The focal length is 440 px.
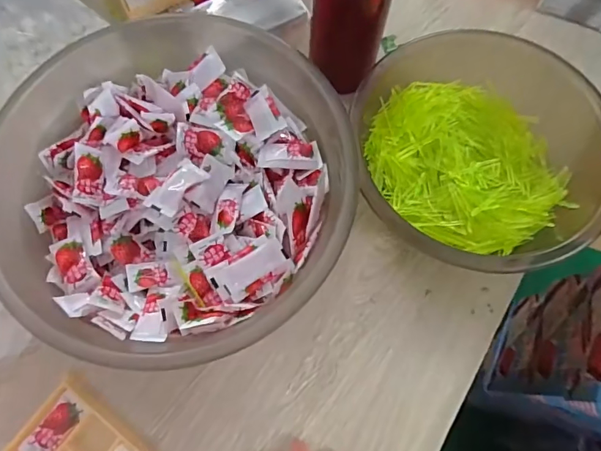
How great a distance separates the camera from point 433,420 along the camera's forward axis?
371 mm

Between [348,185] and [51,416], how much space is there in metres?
0.308

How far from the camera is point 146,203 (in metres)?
0.359

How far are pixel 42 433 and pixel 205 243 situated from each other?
20.4 centimetres

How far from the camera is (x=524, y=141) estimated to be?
43.1cm

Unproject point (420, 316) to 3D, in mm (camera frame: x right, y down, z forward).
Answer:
(106, 81, 399)

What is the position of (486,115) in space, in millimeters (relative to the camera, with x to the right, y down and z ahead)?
(182, -108, 439)

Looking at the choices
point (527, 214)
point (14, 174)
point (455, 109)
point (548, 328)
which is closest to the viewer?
point (14, 174)

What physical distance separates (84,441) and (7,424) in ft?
0.254

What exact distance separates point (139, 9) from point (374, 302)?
425mm

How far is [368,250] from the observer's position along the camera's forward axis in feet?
1.370

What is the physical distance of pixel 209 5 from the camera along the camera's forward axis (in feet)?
1.684

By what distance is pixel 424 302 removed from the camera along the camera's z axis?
0.404 meters

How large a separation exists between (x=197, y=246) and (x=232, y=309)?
60mm

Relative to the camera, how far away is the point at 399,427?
371 mm

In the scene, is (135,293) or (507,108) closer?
(135,293)

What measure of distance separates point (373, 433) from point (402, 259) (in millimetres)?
152

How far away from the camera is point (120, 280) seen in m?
0.360

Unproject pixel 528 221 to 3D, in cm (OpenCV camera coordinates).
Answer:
(19.4, -0.4, 38.5)

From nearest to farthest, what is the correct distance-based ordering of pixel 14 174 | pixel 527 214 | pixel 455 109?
pixel 14 174
pixel 527 214
pixel 455 109

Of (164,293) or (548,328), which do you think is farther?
(548,328)

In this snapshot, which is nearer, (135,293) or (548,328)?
(135,293)

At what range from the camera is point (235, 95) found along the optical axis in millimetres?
397
